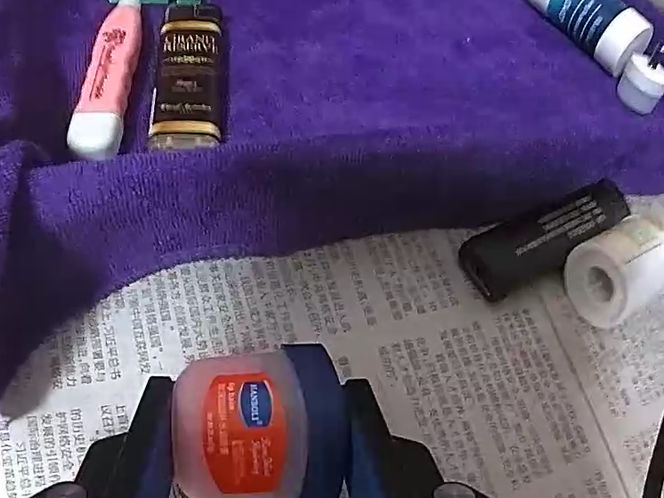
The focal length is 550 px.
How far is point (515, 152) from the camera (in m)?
0.146
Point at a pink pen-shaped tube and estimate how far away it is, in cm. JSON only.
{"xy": [105, 81], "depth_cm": 17.2}
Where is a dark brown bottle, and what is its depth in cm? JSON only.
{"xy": [189, 80], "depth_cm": 17.7}
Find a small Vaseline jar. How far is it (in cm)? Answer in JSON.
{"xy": [244, 437], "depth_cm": 10.4}
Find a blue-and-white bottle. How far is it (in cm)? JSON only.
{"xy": [583, 10], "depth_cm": 21.7}
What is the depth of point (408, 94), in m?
0.199
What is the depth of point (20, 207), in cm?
11.6
